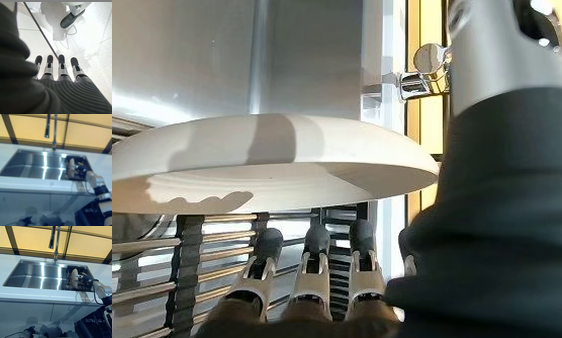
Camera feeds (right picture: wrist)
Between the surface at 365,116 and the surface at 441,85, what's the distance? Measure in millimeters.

104 mm

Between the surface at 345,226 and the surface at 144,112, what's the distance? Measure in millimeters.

287 mm

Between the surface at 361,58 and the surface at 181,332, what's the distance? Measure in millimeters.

359 mm

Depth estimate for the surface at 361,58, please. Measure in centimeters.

41.4 cm

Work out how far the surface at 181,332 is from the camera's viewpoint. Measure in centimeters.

24.6 cm

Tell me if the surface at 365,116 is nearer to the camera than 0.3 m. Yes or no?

no

